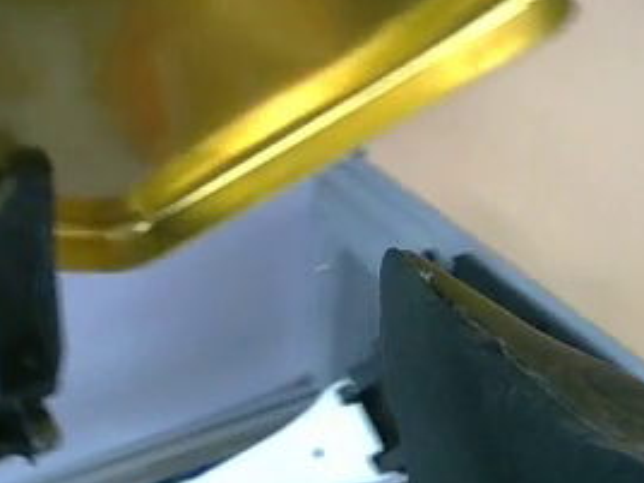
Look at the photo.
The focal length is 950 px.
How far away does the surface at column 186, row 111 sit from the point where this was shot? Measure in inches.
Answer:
10.8 inches.
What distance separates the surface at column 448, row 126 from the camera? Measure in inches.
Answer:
28.7 inches.
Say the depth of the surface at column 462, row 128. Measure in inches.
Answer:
28.1 inches.
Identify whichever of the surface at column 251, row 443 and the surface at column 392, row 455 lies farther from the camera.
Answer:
The surface at column 251, row 443.
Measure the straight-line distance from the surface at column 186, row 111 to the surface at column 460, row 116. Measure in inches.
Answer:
18.2 inches.
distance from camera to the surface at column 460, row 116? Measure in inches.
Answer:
28.0 inches.
